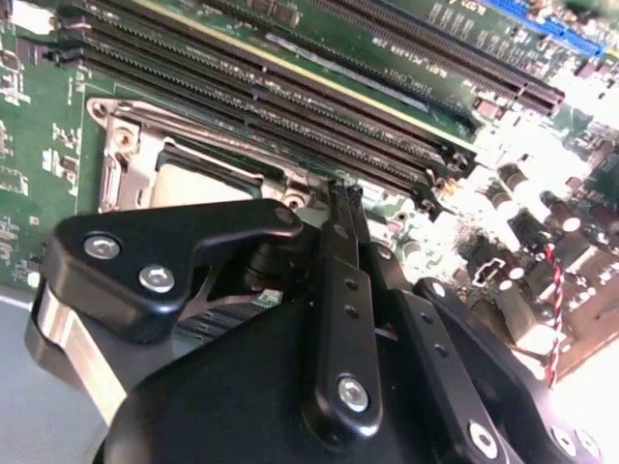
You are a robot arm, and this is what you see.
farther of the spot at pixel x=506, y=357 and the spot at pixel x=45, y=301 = the spot at pixel x=506, y=357
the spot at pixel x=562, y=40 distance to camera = 11 centimeters
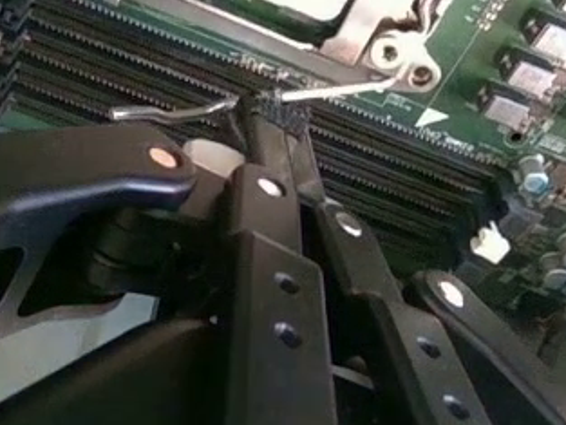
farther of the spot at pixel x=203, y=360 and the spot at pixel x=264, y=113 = the spot at pixel x=264, y=113
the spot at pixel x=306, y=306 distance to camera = 9 centimeters
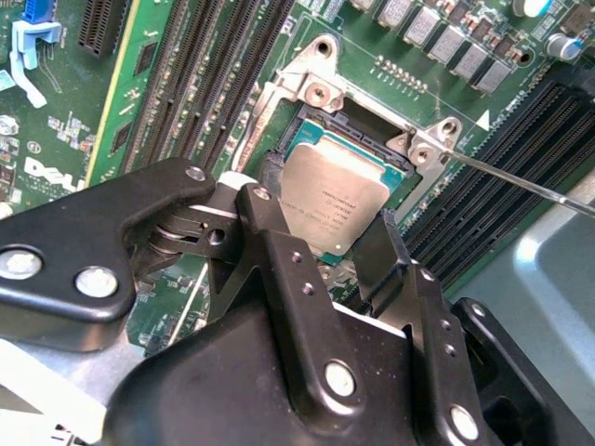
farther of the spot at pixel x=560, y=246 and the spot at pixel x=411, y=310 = the spot at pixel x=560, y=246
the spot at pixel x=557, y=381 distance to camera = 13 centimeters
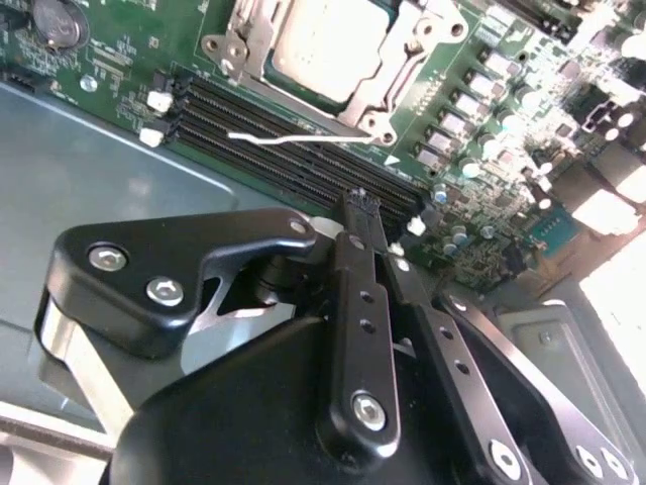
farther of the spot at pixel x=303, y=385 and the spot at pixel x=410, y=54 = the spot at pixel x=410, y=54
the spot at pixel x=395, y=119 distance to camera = 20 centimeters
